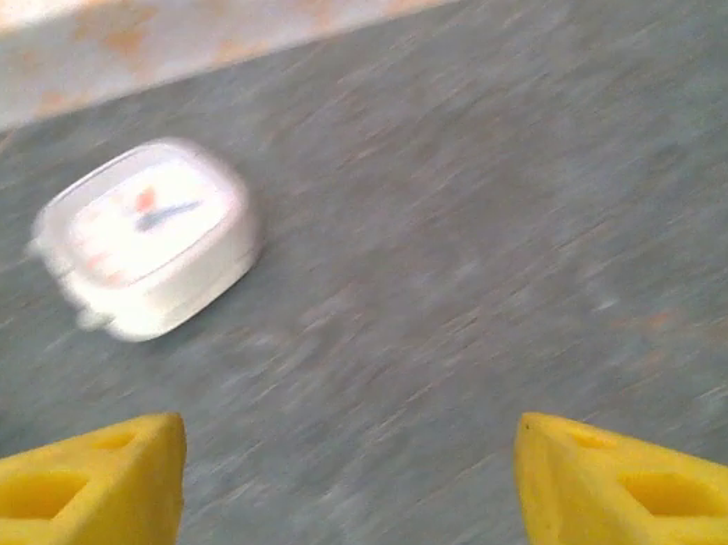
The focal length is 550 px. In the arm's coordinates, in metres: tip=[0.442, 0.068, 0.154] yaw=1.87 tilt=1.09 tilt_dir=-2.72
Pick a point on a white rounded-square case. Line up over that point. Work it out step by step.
White rounded-square case: at (148, 237)
Going straight down, the gripper lands at: (427, 537)
Error right in the picture ≈ -0.118 m
Error up in the picture ≈ 0.123 m
Picture right, in the arm's axes = (cos(yaw), sin(yaw)) = (cos(1.87), sin(1.87)) = (-0.295, 0.956)
Picture up, in the arm's axes = (-sin(yaw), cos(yaw)) = (-0.956, -0.295)
Move = error right × picture right + error up × picture up = -0.118 × (-0.295, 0.956) + 0.123 × (-0.956, -0.295) = (-0.083, -0.149) m
Goal = tip + move = (0.442, 0.068) + (-0.083, -0.149) = (0.359, -0.081) m
Length of the move = √((-0.083)² + (-0.149)²) = 0.171 m
Lined up before the move (within 0.02 m)? 0.171 ≥ 0.02, so no
